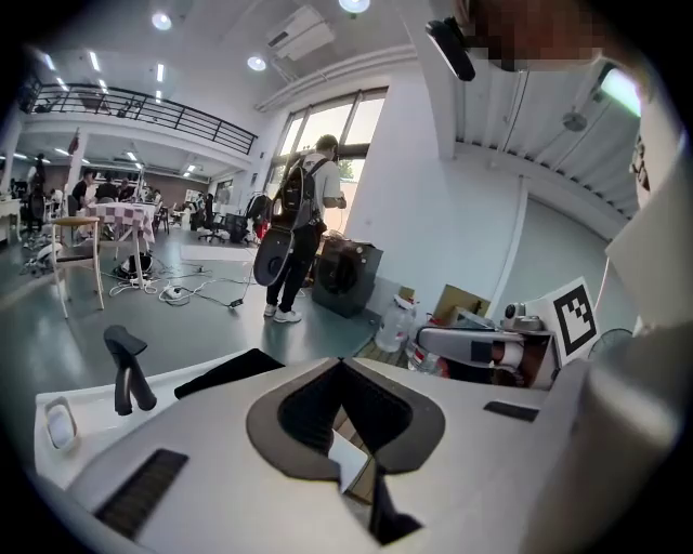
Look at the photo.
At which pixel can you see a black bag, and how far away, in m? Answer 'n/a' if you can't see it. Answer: (227, 372), 0.30 m
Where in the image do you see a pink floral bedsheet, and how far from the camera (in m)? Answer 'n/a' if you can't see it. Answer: n/a
